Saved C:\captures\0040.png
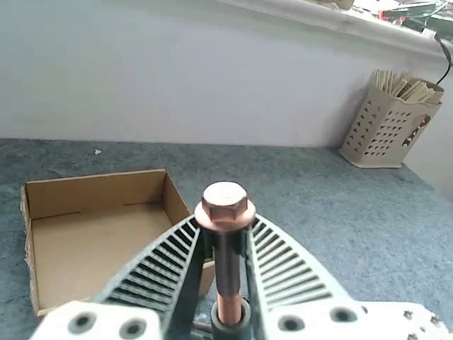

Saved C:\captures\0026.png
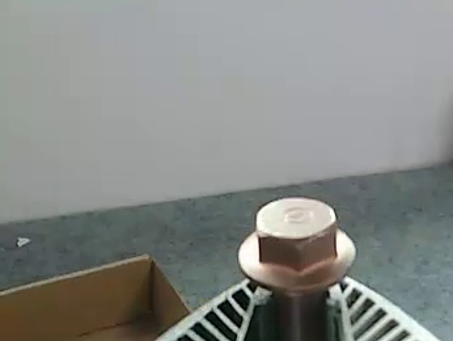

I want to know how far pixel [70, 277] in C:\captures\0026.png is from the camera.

Approximately 37 cm

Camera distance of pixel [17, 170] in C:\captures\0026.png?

Approximately 50 cm

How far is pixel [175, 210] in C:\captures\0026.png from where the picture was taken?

Approximately 55 cm

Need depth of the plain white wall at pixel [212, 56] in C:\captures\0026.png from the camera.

Approximately 51 cm

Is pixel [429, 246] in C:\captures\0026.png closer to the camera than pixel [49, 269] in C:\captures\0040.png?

No

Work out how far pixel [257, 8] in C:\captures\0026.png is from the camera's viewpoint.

Approximately 51 cm

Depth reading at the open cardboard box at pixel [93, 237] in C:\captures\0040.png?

Approximately 35 cm

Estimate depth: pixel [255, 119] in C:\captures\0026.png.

Approximately 56 cm

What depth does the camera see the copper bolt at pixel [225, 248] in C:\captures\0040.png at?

Approximately 12 cm

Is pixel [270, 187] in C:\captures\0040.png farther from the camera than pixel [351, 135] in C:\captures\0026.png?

No

